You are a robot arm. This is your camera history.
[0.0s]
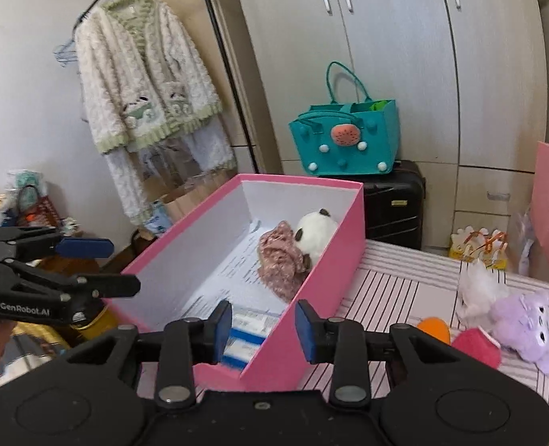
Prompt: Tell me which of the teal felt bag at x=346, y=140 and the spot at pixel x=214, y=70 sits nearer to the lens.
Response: The teal felt bag at x=346, y=140.

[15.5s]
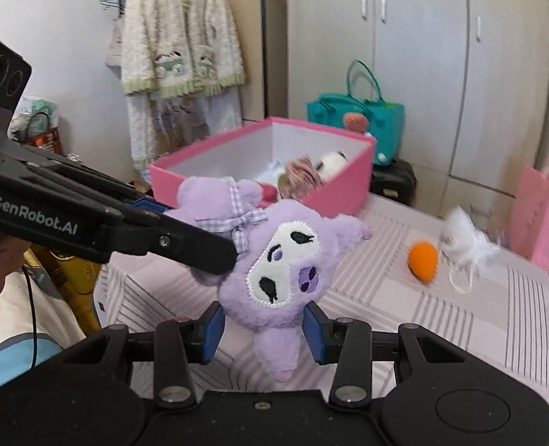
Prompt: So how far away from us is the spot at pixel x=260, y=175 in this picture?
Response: ~57.1cm.

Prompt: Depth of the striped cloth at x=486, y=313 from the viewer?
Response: ~29.0cm.

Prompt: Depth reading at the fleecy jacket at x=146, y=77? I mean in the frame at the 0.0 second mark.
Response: ~98.7cm.

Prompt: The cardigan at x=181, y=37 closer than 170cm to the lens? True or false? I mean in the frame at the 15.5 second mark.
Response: True.

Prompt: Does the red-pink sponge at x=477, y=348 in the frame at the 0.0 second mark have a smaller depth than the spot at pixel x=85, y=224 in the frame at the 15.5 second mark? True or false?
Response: False.

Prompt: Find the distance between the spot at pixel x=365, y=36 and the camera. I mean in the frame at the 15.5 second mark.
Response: ~92.4cm.

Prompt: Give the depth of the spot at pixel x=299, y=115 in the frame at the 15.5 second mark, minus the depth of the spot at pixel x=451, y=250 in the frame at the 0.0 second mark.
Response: 20.7cm.

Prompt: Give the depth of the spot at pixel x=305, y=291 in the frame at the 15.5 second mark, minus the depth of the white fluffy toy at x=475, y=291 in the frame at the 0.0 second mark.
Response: -10.9cm.

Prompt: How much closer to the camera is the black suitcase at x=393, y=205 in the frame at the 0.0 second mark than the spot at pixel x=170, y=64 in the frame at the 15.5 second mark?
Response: 15.1cm.

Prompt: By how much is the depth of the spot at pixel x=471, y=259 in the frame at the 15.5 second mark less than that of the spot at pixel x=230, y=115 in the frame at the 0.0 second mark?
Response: 99.1cm.

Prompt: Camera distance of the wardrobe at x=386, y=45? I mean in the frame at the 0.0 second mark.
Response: ~79.6cm.

